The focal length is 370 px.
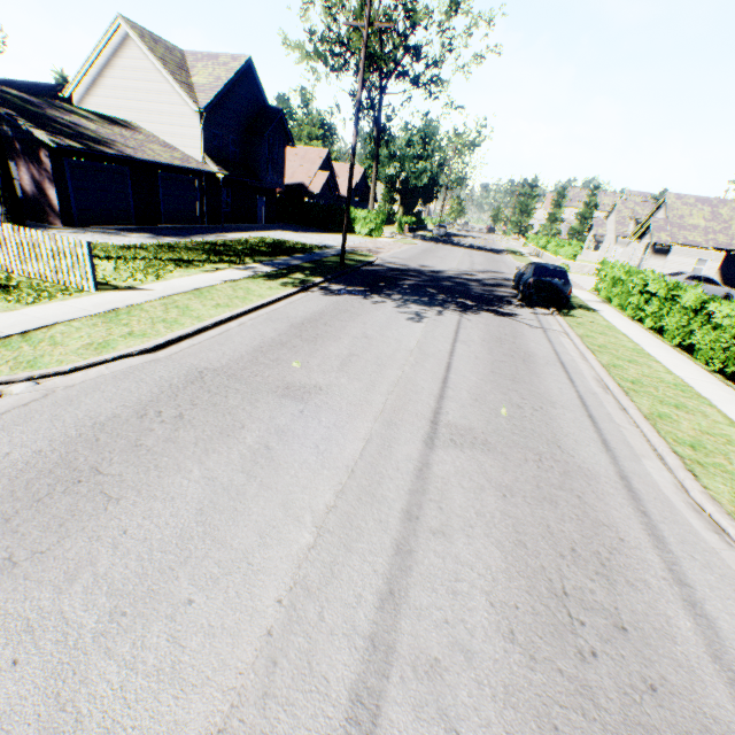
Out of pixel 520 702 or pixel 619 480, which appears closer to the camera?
pixel 520 702

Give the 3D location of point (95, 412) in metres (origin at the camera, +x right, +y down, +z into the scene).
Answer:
(-3.59, 0.60, 4.85)

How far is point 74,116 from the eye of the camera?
1952 centimetres

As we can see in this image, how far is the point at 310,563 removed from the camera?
3.30 meters

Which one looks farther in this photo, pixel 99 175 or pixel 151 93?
pixel 151 93

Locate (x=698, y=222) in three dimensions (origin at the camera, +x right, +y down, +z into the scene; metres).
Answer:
(30.37, -13.32, 33.69)

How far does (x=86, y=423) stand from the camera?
4.64 m

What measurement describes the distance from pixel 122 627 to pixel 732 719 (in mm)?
4416

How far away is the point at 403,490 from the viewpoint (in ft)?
14.1

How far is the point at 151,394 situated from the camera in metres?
5.43

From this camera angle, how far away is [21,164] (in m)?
16.8

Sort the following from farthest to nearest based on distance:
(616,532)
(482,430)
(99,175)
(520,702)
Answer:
(99,175)
(482,430)
(616,532)
(520,702)

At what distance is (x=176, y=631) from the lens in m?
2.67

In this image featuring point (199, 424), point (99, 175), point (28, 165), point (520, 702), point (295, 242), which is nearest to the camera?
point (520, 702)

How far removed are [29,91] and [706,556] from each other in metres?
73.2

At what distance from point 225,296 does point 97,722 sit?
30.7ft

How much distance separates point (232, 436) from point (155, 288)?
7319 mm

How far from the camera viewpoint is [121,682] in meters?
2.36

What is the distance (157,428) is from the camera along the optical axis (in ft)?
15.5

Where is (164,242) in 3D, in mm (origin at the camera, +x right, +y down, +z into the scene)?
(-9558, -5875, 17328)

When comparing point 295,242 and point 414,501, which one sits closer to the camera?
point 414,501

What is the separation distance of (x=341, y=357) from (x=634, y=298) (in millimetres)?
14722

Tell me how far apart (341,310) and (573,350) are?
267 inches
